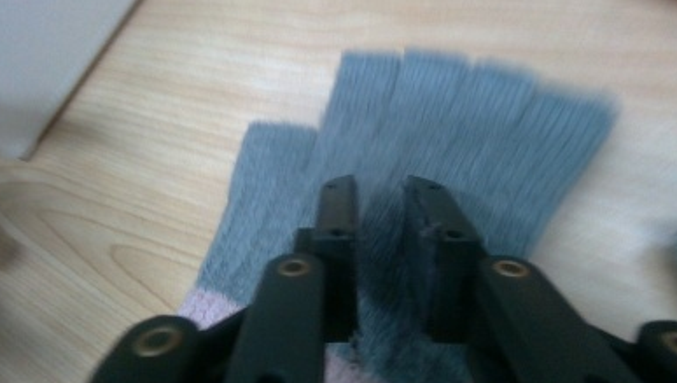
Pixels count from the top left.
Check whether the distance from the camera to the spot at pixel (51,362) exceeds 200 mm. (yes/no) No
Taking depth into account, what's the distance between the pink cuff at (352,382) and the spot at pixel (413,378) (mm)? Estimated: 14 mm.
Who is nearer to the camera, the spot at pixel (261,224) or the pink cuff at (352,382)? The pink cuff at (352,382), it seems.
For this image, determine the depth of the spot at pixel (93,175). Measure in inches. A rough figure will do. Approximately 7 in.
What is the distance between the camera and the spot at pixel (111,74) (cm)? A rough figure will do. Somewhere near 20 cm.
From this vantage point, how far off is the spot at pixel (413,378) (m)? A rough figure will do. The camera is 0.08 m from the spot at pixel (413,378).
